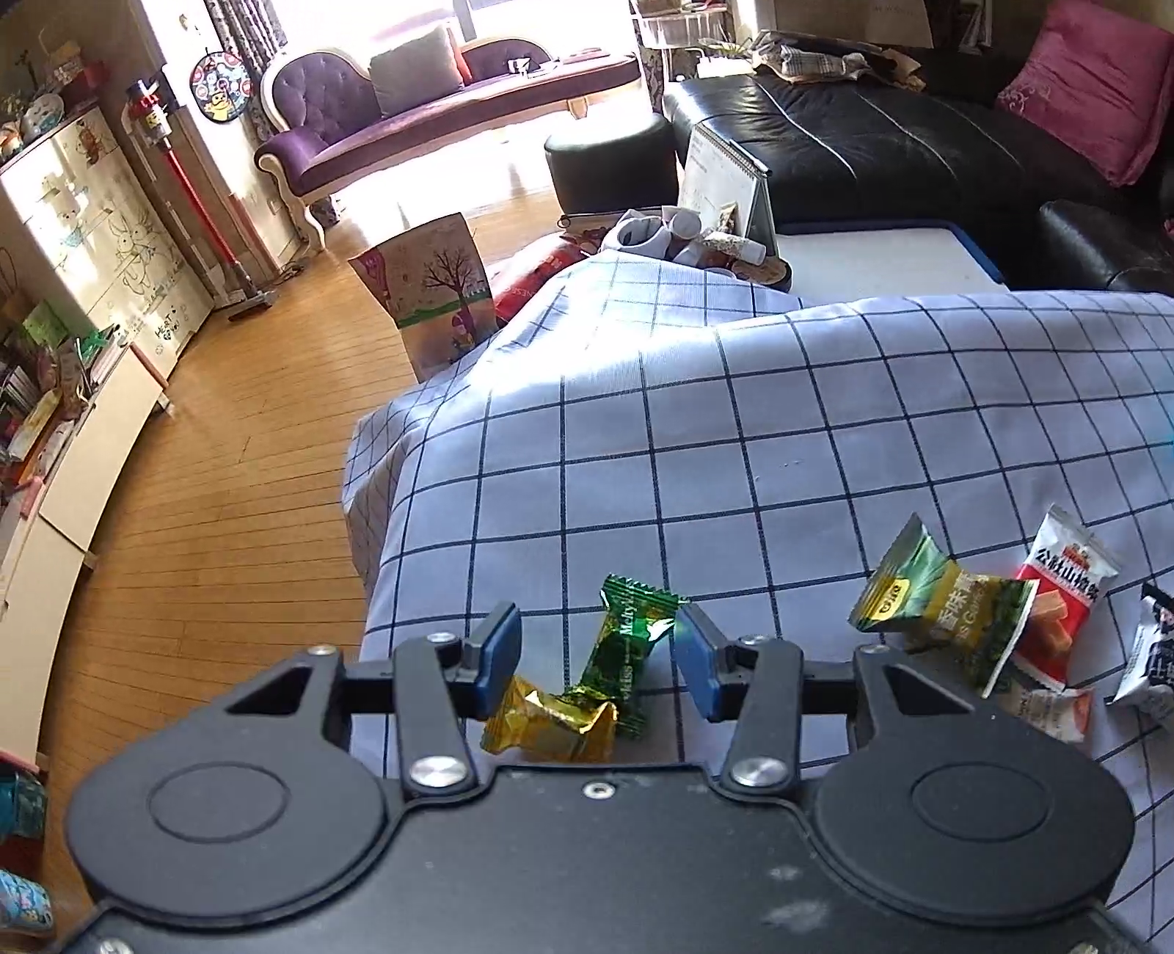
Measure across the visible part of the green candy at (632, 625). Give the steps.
Actual size ~ 4.5 cm
Opposite edges: (606, 699), (647, 584)
Apparent size = sqrt((647 - 606)**2 + (699 - 584)**2) = 122 px
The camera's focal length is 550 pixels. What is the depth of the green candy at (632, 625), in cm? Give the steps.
Depth = focal length * actual size / apparent size = 550 * 4.5 / 122 = 20.3 cm
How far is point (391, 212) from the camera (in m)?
2.26
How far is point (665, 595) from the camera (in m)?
0.20
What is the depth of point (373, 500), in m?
0.44
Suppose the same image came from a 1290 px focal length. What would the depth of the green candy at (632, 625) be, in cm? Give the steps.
Depth = focal length * actual size / apparent size = 1290 * 4.5 / 122 = 47.6 cm
